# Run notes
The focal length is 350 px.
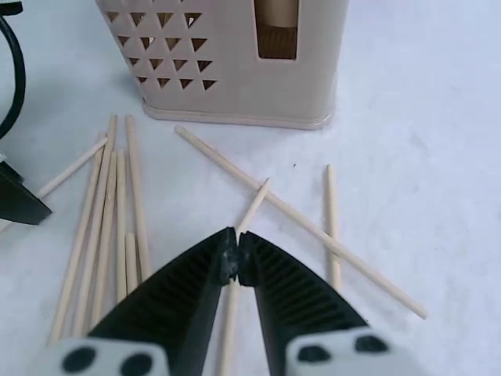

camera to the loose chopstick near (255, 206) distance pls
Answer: 22.4 centimetres
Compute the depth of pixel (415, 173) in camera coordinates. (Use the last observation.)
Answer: 22.9 centimetres
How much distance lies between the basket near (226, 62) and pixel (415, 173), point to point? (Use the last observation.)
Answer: 13.9 centimetres
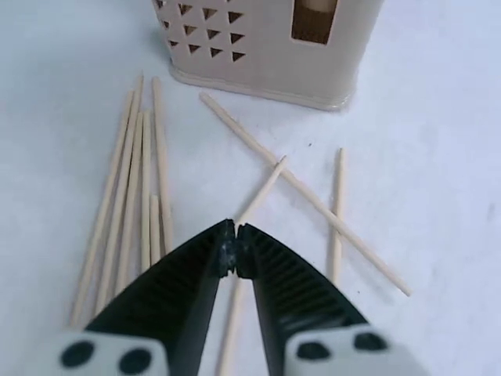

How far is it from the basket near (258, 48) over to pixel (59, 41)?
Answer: 20.4 centimetres
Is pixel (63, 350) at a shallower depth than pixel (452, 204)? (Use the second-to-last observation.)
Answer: yes
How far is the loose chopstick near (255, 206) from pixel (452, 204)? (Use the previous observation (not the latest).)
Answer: 11.9 centimetres
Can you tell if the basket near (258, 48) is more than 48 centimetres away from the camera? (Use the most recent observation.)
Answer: no
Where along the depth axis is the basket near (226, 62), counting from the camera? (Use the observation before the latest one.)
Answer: 21.7 centimetres
